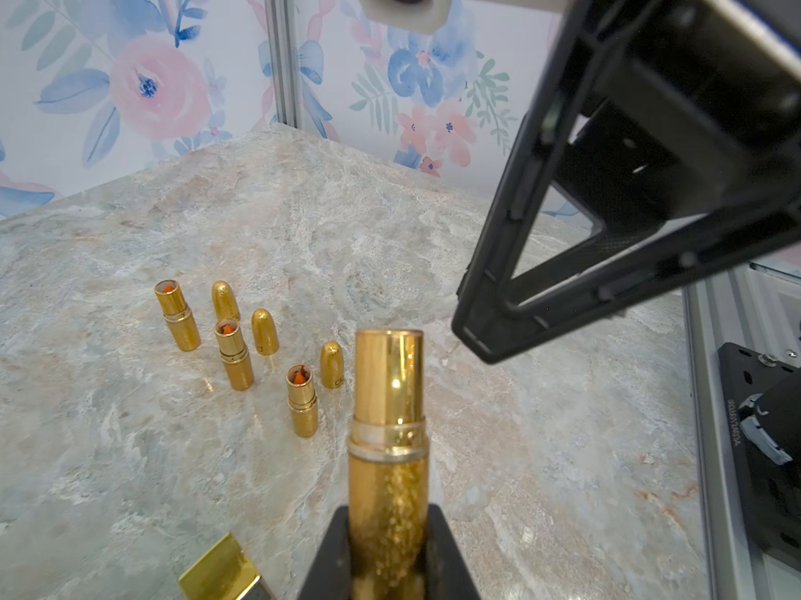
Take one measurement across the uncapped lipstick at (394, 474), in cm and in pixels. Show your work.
Real size ~ 1.7 cm
Edges: (348, 474), (429, 474)
Size in the image = 429 - 348 = 81 px
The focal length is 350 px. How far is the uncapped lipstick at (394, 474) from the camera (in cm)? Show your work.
Distance = focal length * real size / size in the image = 350 * 1.7 / 81 = 7.3 cm
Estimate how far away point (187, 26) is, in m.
0.50
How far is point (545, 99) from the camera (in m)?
0.07
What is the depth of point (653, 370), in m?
0.33
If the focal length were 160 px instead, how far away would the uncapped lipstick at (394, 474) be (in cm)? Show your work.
Distance = focal length * real size / size in the image = 160 * 1.7 / 81 = 3.4 cm
